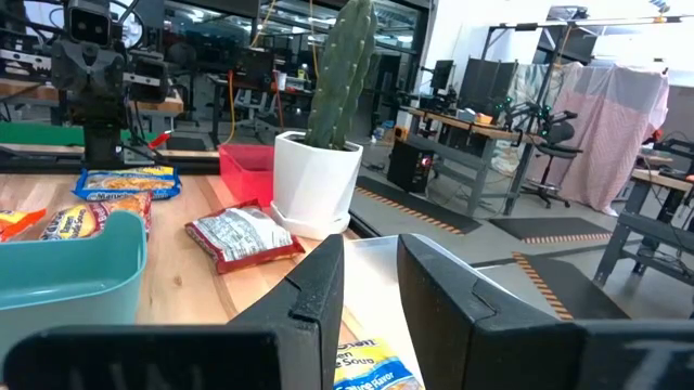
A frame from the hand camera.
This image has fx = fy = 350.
Question: When you look at this photo, can you tell me which of the two, the surface at column 497, row 44 or the surface at column 538, row 235, is positioned farther away from the camera that took it?
(1) the surface at column 538, row 235
(2) the surface at column 497, row 44
Answer: 2

Question: How much distance separates the camera from the surface at column 581, row 52?
(1) 2.22 m
(2) 4.81 m
(3) 1.03 m
Answer: 2

Question: What's the camera depth reading for the surface at column 663, row 22?
(1) 7.39 m
(2) 4.24 m
Answer: 2

Question: Is the surface at column 551, row 211 nearer to the camera than the surface at column 602, row 17, or the other way round?
(1) the surface at column 551, row 211
(2) the surface at column 602, row 17
Answer: 1

